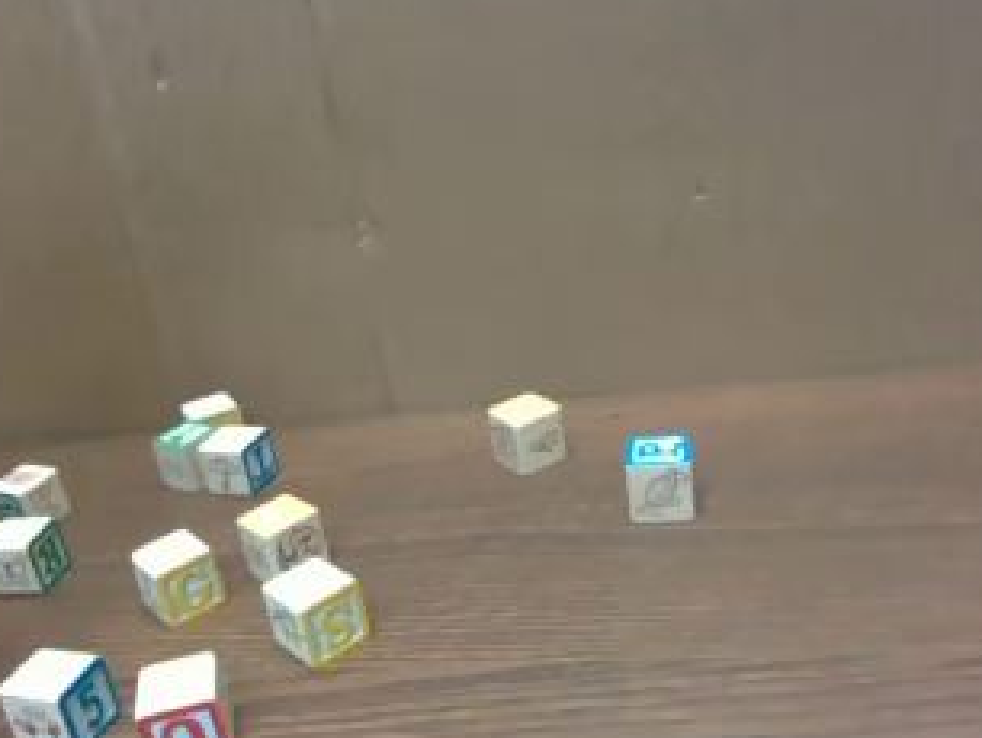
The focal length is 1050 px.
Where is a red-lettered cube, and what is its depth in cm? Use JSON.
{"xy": [178, 713], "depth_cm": 37.4}
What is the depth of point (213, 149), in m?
0.611
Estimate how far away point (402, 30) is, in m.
0.559
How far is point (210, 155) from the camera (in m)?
0.612
